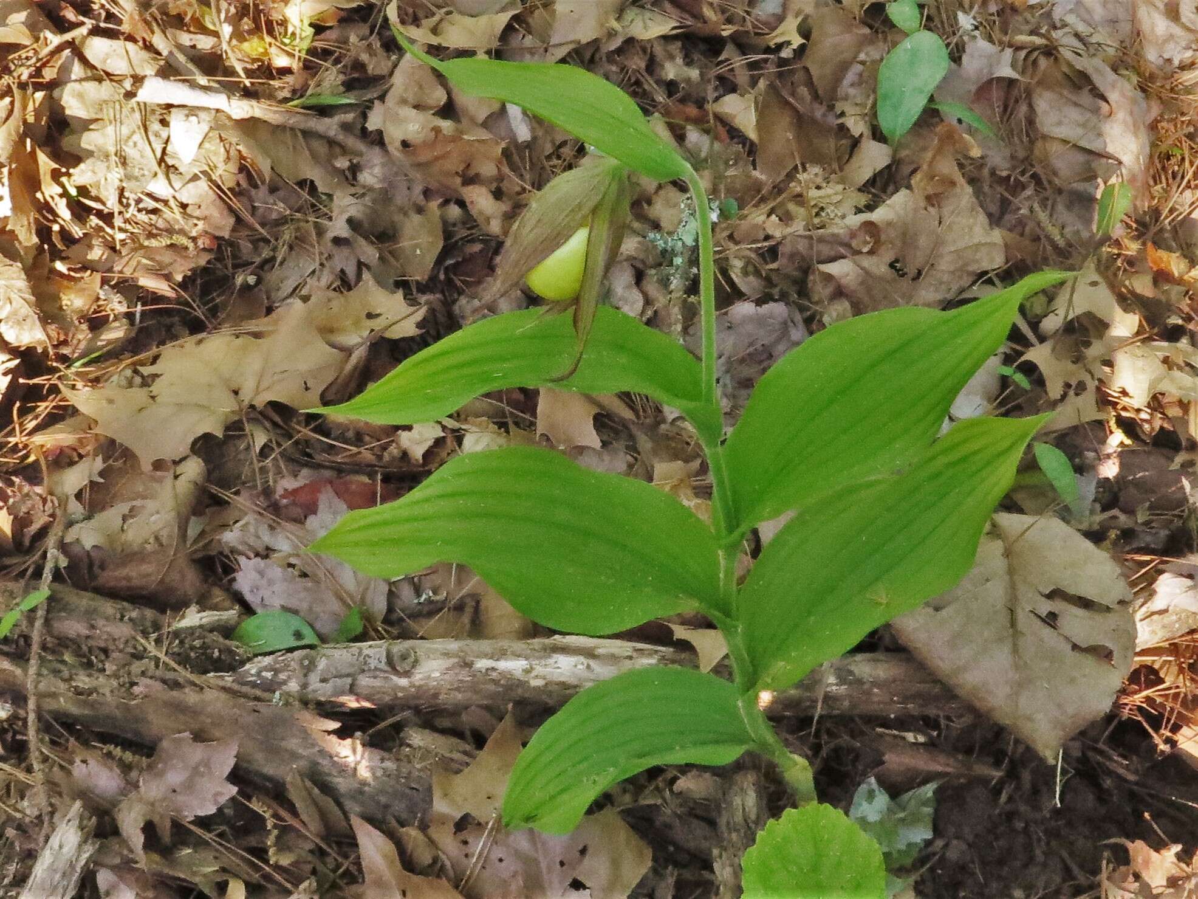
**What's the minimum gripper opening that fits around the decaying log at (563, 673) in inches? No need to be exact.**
Around 1 in across.

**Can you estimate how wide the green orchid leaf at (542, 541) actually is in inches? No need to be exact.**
Maybe 2 in.

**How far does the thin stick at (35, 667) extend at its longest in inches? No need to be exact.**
Somewhere around 6 in.

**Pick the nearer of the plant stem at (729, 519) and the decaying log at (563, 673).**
the plant stem

